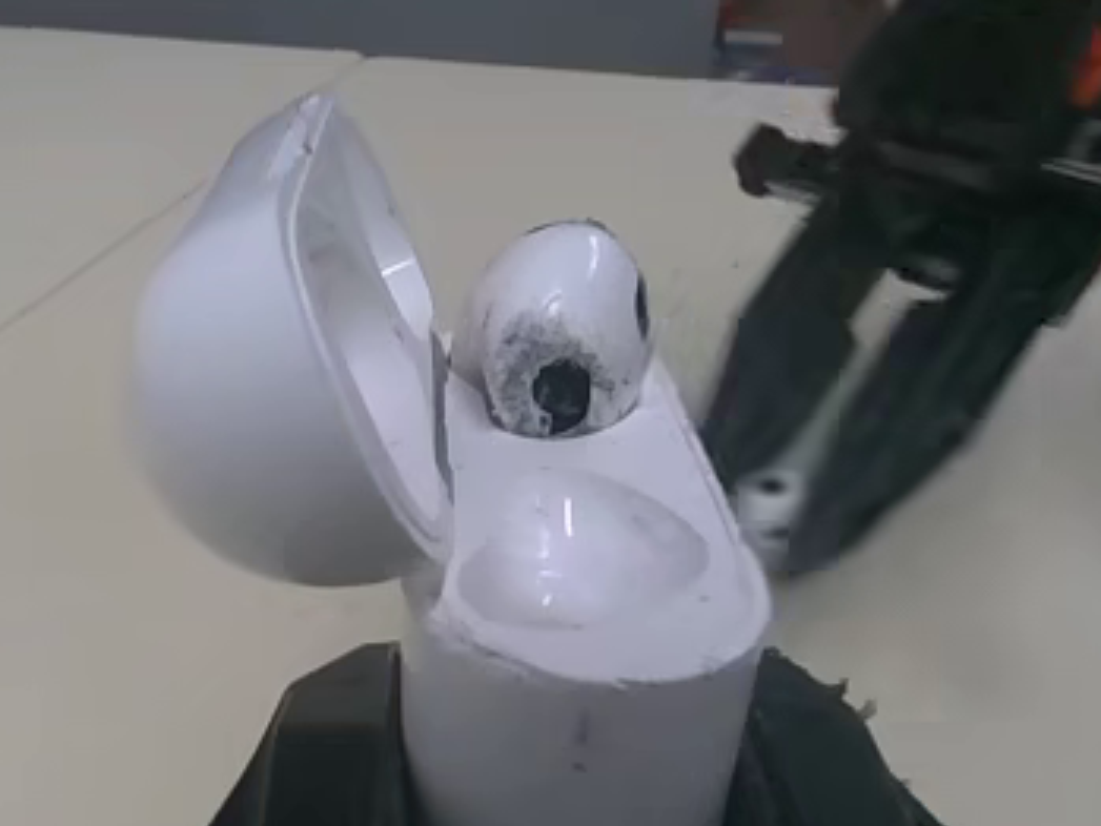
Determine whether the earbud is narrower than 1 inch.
yes
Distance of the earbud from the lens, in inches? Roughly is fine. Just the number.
3
